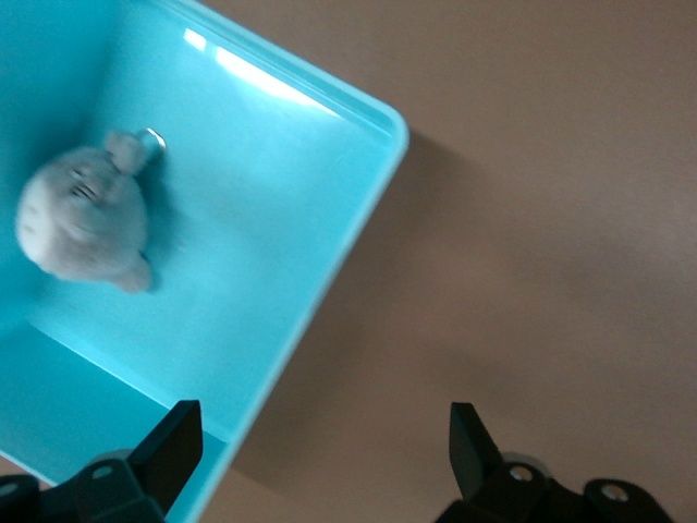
- tool tip to the blue container at [273, 218] along axis: 0.16 m
- L/R of the blue container at [273, 218] w.r.t. gripper: left
- wrist frame vert delta from the tool axis to the blue container at [273, 218]: 0.08 m up
